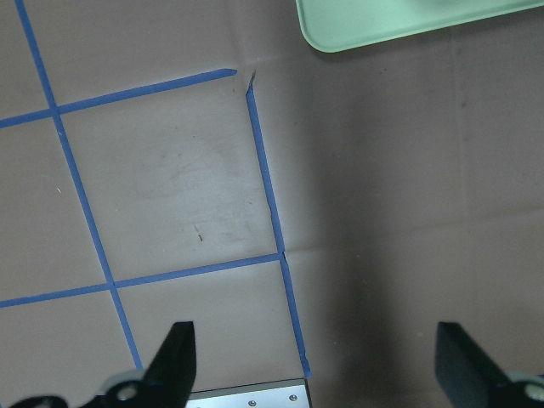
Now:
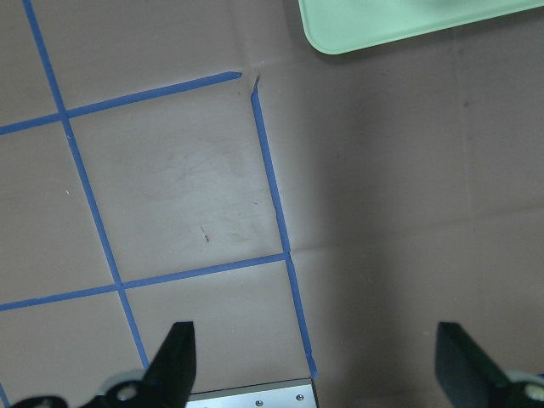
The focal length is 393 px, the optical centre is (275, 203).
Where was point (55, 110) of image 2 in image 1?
[46, 106]
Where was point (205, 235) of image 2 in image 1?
[198, 234]
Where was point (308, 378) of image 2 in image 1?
[302, 378]
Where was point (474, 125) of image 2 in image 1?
[471, 125]
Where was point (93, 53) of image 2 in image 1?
[85, 49]
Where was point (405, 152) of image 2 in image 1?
[402, 152]
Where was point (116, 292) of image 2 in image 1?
[107, 291]
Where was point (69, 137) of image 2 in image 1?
[60, 133]
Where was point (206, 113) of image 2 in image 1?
[201, 111]
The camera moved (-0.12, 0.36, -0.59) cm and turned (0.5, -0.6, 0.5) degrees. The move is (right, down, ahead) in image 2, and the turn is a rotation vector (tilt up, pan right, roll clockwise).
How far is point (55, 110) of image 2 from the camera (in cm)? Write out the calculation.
Match in image 1: (46, 106)
Lens distortion: small
Corrected for the turn = (46, 106) rotated by (-0.5, 0.6, -0.5) degrees = (51, 112)
Shift in x = 51 - 55 = -4 px, too small to triangulate
Depth by eye ≈ 49.0 cm
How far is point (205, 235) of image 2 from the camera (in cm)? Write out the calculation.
Match in image 1: (198, 234)
Lens distortion: small
Corrected for the turn = (198, 234) rotated by (-0.5, 0.6, -0.5) degrees = (202, 238)
Shift in x = 202 - 205 = -3 px, too small to triangulate
Depth by eye ≈ 52.3 cm
